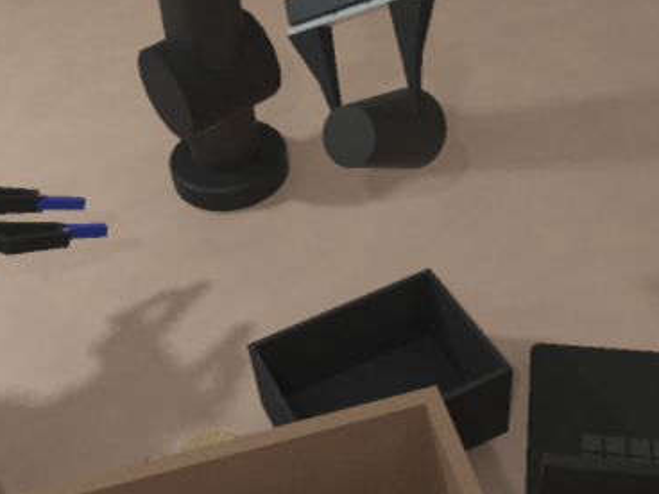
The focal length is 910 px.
Which of the bin at pixel (387, 360) and the cup at pixel (385, 131) is at the greater distance from the camera?
Answer:
The bin.
Which is at less depth: pixel (282, 51) or pixel (203, 194)?
Answer:
Pixel (203, 194).
Estimate, in the real 3D scene, the distance from the cup at pixel (385, 131) to the bin at pixel (387, 360).
Answer:
242 millimeters.
the depth at pixel (276, 65)?
Answer:
967 millimeters.
Now find how far pixel (282, 51) is from pixel (384, 47).
Answer:
141 millimeters.
For this image, is pixel (384, 47) less than 800 millimeters away from the camera? Reply YES or NO.
Answer:
NO.
How far is pixel (428, 237) from where the picture was taken?
Answer:
972 millimeters.
Where along the depth axis is pixel (475, 251), counting from the camera?
Answer:
950 millimeters.
